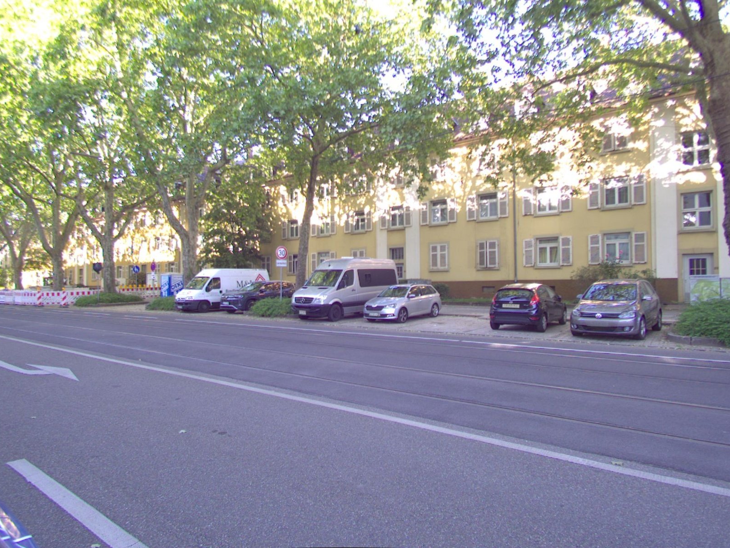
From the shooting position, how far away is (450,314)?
20280mm

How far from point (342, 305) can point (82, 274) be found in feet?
190

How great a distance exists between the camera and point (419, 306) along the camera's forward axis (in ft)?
60.8

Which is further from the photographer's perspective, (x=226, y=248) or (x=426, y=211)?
(x=226, y=248)

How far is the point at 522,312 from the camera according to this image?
46.2 feet

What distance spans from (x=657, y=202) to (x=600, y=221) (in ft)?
8.74

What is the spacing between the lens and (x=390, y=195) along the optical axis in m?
32.7

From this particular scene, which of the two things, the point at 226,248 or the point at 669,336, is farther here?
the point at 226,248

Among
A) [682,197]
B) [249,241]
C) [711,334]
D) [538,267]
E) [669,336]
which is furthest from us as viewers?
[249,241]

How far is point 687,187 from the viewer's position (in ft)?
73.7

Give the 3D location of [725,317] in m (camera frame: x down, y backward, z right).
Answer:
(1.02, -11.44, 8.75)

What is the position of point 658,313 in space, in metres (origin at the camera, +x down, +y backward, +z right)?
(1.14, -13.95, 8.74)

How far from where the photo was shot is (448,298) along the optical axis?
28428 millimetres

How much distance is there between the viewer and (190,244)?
2755 cm

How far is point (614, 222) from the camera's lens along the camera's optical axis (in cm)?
2446

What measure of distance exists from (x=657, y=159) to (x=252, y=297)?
837 inches

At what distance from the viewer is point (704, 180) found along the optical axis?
22136mm

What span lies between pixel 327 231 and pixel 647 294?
2655cm

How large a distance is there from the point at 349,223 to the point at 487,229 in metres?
10.9

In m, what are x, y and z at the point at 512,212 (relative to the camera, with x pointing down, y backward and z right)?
(-3.60, -27.62, 8.80)

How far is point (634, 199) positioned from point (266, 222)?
83.6 ft

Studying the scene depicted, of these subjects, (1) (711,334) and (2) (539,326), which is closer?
(1) (711,334)

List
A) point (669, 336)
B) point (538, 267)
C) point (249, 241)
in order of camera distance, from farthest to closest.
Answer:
point (249, 241)
point (538, 267)
point (669, 336)
